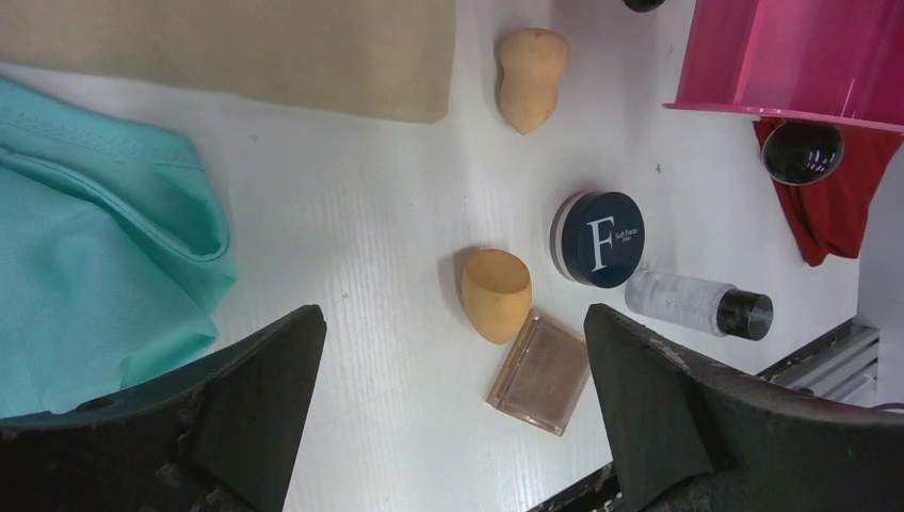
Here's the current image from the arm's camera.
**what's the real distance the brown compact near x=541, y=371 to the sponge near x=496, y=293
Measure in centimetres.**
Somewhere around 8.8 centimetres.

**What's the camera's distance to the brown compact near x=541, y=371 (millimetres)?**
I'd say 303 millimetres.

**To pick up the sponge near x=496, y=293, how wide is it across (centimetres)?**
3.9 centimetres

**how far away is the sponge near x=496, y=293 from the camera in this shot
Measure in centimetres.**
Maybe 24.4 centimetres.

